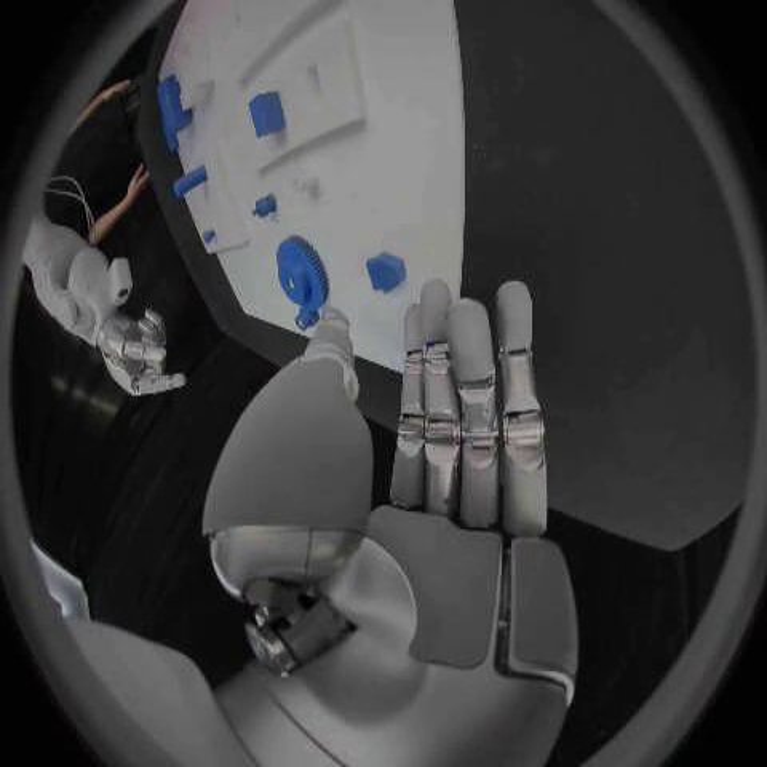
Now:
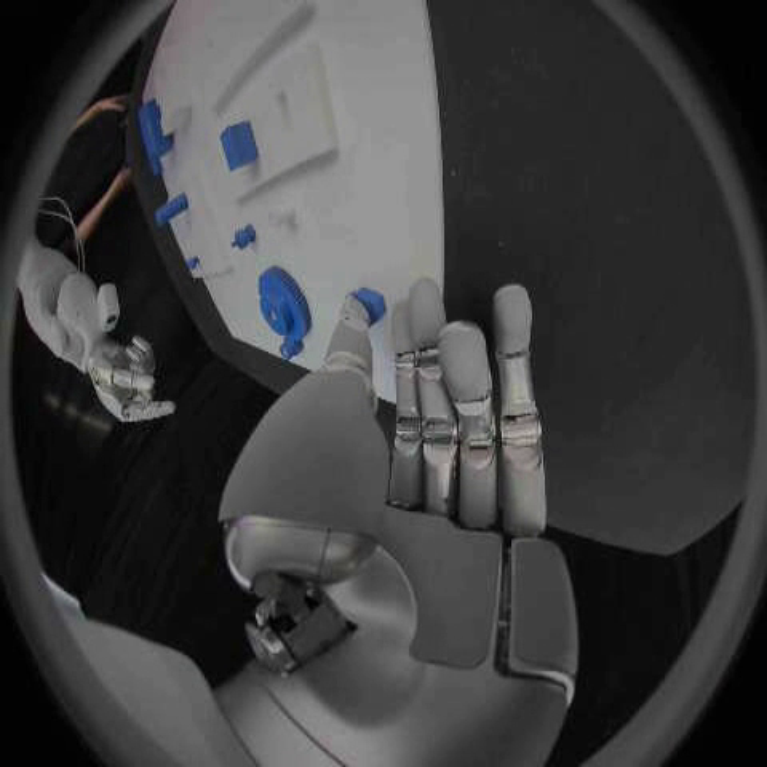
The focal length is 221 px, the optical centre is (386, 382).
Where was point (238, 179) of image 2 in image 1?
[262, 149]
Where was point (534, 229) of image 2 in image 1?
[550, 203]
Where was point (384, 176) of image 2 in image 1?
[409, 147]
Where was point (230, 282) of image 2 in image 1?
[246, 253]
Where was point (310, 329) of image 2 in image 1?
[327, 299]
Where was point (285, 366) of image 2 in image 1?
[297, 339]
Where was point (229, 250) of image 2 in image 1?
[247, 220]
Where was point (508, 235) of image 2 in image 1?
[526, 208]
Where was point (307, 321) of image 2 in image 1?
[325, 290]
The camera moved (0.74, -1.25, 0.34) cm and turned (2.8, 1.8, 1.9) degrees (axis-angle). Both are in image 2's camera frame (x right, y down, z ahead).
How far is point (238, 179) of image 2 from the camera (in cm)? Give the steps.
Match in image 1: (262, 149)
Lens distortion: too large to triangulate
Depth ~ 11.8 cm
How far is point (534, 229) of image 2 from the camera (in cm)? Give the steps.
Match in image 1: (550, 203)
Lens distortion: too large to triangulate
Depth ~ 8.0 cm
